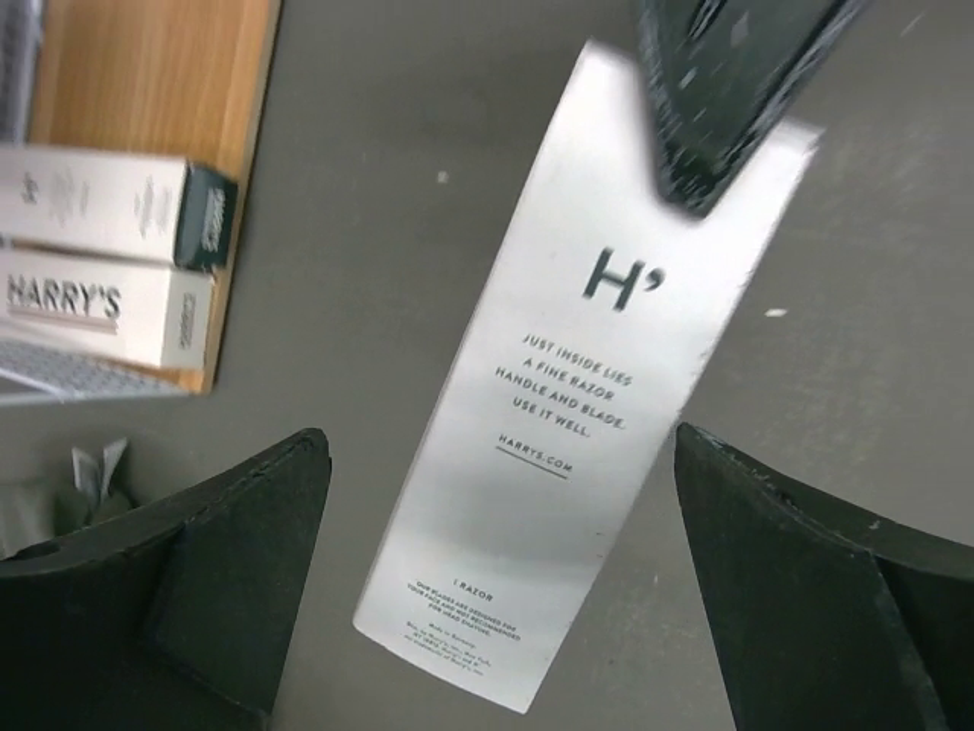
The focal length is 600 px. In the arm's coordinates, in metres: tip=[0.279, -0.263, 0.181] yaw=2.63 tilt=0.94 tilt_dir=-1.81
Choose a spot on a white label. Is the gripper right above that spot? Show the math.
White label: at (611, 297)
Where the gripper would land: (502, 441)
Error right in the picture ≈ 0.028 m
Error up in the picture ≈ 0.035 m
Picture right, in the arm's axes = (cos(yaw), sin(yaw)) = (cos(2.63), sin(2.63)) = (-0.872, 0.490)
Picture up, in the arm's axes = (-sin(yaw), cos(yaw)) = (-0.490, -0.872)
Move = error right · picture right + error up · picture up = 0.028 · (-0.872, 0.490) + 0.035 · (-0.490, -0.872) = (-0.042, -0.017) m
New position = tip + move = (0.279, -0.263) + (-0.042, -0.017) = (0.237, -0.280) m
Distance to move = √((-0.042)² + (-0.017)²) = 0.045 m
Lined up (within 0.02 m)? 0.045 ≥ 0.02, so no
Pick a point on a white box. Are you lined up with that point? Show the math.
White box: at (124, 311)
Where the gripper would land: (502, 441)
Error right in the picture ≈ -0.267 m
Error up in the picture ≈ 0.054 m
Picture right, in the arm's axes = (cos(yaw), sin(yaw)) = (cos(2.63), sin(2.63)) = (-0.872, 0.490)
Picture up, in the arm's axes = (-sin(yaw), cos(yaw)) = (-0.490, -0.872)
Move = error right · picture right + error up · picture up = -0.267 · (-0.872, 0.490) + 0.054 · (-0.490, -0.872) = (0.206, -0.178) m
New position = tip + move = (0.279, -0.263) + (0.206, -0.178) = (0.485, -0.441) m
Distance to move = √(0.206² + (-0.178)²) = 0.272 m
Lined up (within 0.02 m)? 0.272 ≥ 0.02, so no
